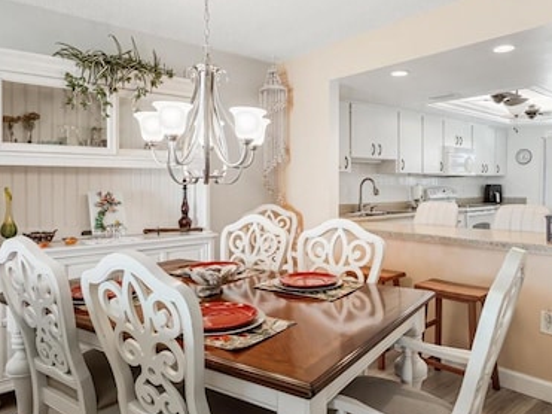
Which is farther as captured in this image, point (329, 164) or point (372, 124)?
point (372, 124)

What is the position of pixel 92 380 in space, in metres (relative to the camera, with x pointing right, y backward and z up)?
(-0.69, -1.79, -0.66)

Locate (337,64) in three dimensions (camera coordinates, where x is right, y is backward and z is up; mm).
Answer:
(517, -3584, 1193)

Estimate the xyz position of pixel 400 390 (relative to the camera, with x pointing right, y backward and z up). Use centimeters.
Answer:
(44, -156, -64)

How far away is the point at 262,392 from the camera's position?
1225mm

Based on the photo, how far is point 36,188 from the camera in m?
3.04

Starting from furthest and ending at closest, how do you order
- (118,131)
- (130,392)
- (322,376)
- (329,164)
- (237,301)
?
(329,164) > (118,131) > (237,301) > (130,392) > (322,376)

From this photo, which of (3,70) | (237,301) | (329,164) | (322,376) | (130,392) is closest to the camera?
(322,376)

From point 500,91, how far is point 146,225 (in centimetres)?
354

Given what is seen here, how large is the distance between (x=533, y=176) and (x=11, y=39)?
291 inches

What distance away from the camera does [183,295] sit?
1.11m

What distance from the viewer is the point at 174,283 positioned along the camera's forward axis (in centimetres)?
112

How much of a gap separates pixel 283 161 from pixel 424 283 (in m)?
1.74

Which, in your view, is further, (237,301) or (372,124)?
(372,124)

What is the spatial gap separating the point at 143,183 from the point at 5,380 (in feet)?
4.97

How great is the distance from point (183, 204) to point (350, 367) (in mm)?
2453

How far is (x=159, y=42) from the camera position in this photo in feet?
11.6

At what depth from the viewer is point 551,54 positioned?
2.85 metres

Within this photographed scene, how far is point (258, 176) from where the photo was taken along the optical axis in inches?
164

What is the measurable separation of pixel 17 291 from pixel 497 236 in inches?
105

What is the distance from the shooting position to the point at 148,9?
2999 mm

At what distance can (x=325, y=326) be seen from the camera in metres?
1.50

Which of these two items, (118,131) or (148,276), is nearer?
(148,276)
